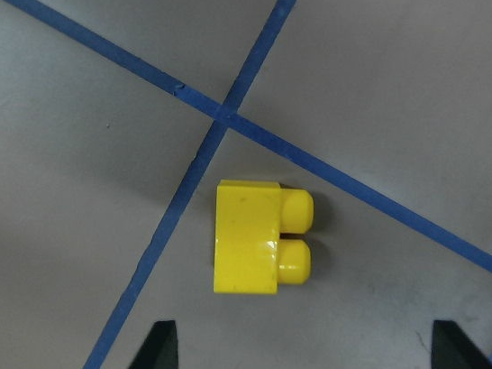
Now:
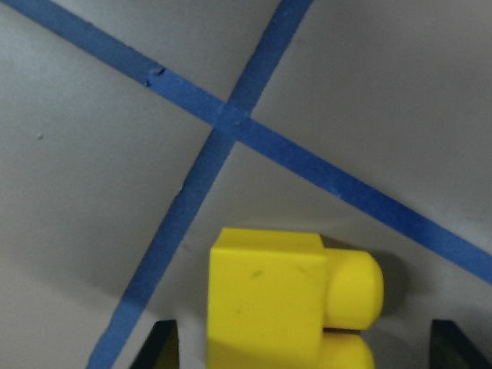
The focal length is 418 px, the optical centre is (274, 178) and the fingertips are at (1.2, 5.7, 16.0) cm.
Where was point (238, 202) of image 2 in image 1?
[230, 164]
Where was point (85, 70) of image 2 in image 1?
[136, 86]
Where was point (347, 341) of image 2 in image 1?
[295, 241]
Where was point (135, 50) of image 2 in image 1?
[167, 73]
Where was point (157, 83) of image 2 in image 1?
[180, 93]
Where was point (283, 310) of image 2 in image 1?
[257, 219]
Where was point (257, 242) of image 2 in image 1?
[242, 184]
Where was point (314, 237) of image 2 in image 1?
[275, 183]
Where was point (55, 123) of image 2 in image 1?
[117, 118]
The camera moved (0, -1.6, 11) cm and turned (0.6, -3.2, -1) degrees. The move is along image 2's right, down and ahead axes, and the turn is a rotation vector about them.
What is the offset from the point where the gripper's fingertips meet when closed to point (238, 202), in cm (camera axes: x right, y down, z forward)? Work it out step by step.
Match in image 1: (230, 164)
Lens distortion: small
With the camera's turn undone = (230, 164) rotated by (-0.6, 3.2, 1) degrees = (254, 168)
Shift in y = 168 - 202 = -34 px
Pixels from centre = 168 - 178 = -10 px
Depth = (focal length · move down - pixels from centre · move ahead) / shift = (418 · (-1.6) - (-10) · 11) / (-34) = (-668.8 - (-110)) / (-34) = -558.8 / (-34) = 16.4 cm
Right of the camera = (x - centre x) · depth / focal length = (238 - 274) · 16.4 / 418 = -1.4 cm
Down from the camera = (y - centre y) · depth / focal length = (202 - 178) · 16.4 / 418 = 0.9 cm
From the fingertips = (right, down, depth) - fingertips = (-1.4, 0.9, 16.4) - (1.2, 5.7, 16.0) = (-2.6, -4.8, 0.4) cm
Between the fingers? no
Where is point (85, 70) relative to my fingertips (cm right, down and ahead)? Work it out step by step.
Match in image 1: (136, 86)
Lens distortion: small
With the camera's turn undone = (136, 86) rotated by (-0.6, 3.2, 1) degrees = (163, 90)
Shift in x = 163 - 85 = 78 px
Pixels from centre = 163 - 274 = -111 px
Depth = (focal length · move right - pixels from centre · move ahead) / shift = (418 · 0 - (-111) · 11) / 78 = (0 - (-1221)) / 78 = 1221 / 78 = 15.7 cm
Right of the camera = (x - centre x) · depth / focal length = (85 - 274) · 15.7 / 418 = -7.1 cm
Down from the camera = (y - centre y) · depth / focal length = (70 - 178) · 15.7 / 418 = -4.1 cm
From the fingertips = (right, down, depth) - fingertips = (-7.1, -4.1, 15.7) - (1.2, 5.7, 16.0) = (-8.3, -9.8, -0.3) cm
Between the fingers? no
